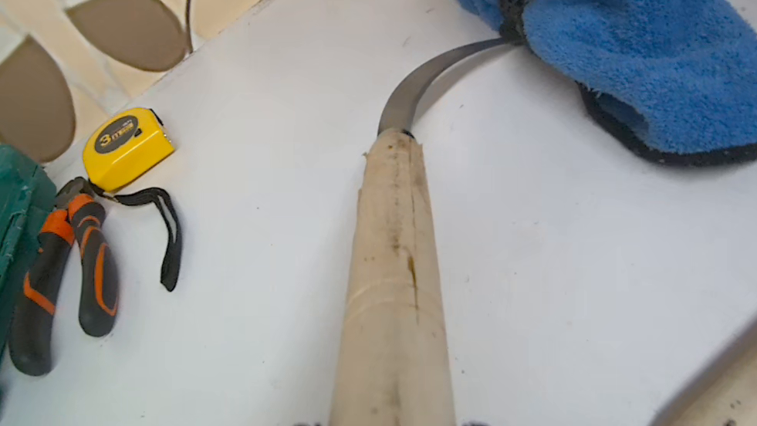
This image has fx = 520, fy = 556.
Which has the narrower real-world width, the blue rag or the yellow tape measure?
the yellow tape measure

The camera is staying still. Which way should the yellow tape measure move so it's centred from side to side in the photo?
right

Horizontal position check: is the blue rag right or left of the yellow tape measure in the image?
right

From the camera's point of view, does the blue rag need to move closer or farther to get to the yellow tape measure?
farther

